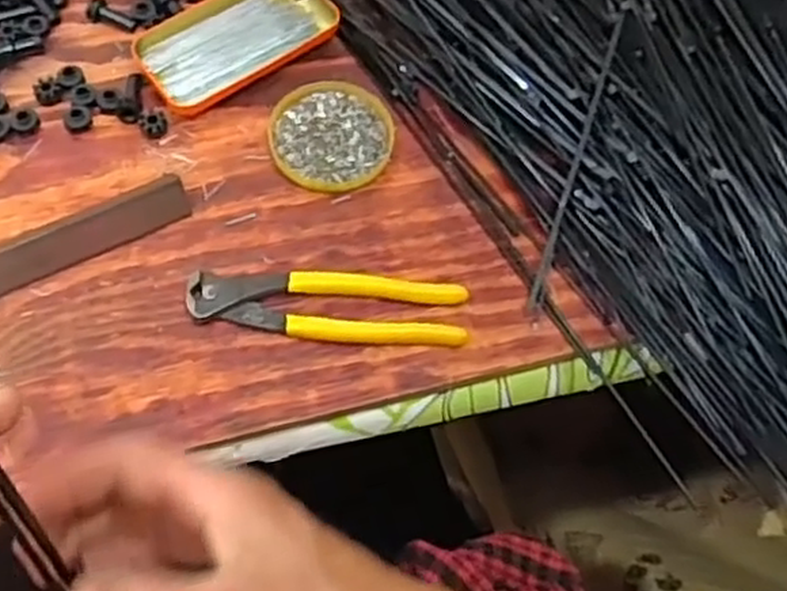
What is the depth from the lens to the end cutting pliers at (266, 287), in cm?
50.7
